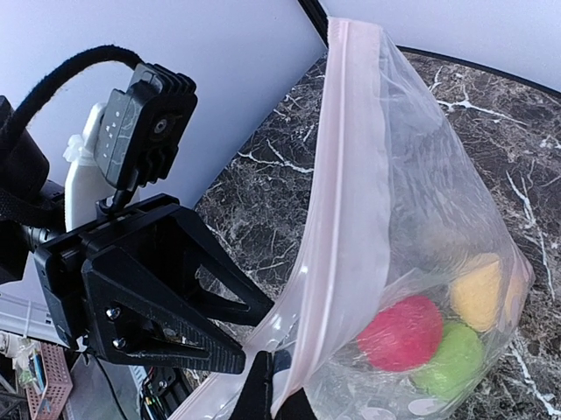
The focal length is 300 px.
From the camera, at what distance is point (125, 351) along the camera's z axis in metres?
0.127

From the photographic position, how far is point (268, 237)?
18.42 inches

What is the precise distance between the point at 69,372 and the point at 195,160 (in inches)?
27.17

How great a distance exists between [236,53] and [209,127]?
0.540 ft

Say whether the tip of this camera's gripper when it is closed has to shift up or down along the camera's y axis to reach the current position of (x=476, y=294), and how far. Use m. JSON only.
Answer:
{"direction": "down", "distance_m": 0.024}

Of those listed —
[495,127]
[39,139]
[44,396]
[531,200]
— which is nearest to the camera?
[531,200]

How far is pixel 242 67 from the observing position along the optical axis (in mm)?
576

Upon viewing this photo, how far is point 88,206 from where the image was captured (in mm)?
131

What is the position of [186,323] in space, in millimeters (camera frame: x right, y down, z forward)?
(-36, 47, 115)

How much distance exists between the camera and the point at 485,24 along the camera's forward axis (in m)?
0.319

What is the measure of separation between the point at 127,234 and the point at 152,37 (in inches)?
18.70

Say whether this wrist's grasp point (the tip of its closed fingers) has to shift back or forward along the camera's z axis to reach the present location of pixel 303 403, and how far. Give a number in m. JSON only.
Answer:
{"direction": "back", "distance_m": 0.031}

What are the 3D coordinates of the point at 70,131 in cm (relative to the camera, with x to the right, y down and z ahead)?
(-36.0, -14.1, 43.9)

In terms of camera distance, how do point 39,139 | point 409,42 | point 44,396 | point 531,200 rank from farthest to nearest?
point 44,396 → point 409,42 → point 39,139 → point 531,200

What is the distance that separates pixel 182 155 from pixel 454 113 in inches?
20.02

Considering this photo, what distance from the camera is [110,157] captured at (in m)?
0.111

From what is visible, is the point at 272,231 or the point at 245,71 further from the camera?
the point at 245,71

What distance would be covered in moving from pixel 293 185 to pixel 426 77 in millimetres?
299

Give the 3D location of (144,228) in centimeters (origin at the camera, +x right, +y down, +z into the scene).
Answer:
(-6.5, 0.9, 14.4)

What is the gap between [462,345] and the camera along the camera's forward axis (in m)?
0.214

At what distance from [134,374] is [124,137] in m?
0.565

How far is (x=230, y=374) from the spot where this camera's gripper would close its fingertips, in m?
0.039

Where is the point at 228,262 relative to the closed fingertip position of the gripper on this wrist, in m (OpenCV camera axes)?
(-0.023, -0.025, 0.060)

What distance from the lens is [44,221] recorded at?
15.0 cm

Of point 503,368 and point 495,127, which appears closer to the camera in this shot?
point 503,368

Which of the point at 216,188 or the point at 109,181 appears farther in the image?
the point at 216,188

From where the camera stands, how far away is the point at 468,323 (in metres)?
0.220
